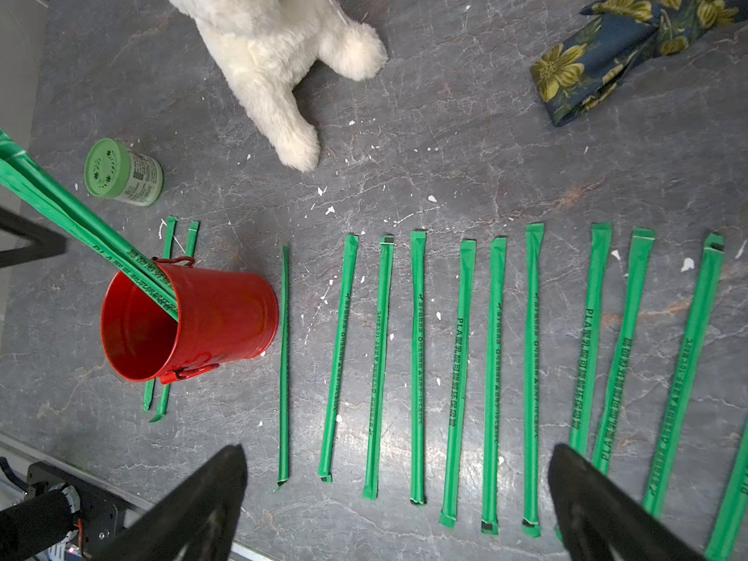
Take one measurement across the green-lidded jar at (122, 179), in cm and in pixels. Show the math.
Real size ≈ 5.8 cm
Opposite edges: (118, 199), (129, 150)
Apparent size = √((129 − 118)² + (199 − 150)²) = 50 px
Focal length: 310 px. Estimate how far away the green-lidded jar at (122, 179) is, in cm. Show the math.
Distance from the camera = focal length × real size ÷ apparent size = 310 × 5.8 ÷ 50 = 36.0 cm
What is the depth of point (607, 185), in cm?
25.8
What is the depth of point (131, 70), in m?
0.454
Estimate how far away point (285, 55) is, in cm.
26.9
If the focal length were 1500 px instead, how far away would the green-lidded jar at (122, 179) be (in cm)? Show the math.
Distance from the camera = focal length × real size ÷ apparent size = 1500 × 5.8 ÷ 50 = 174.0 cm
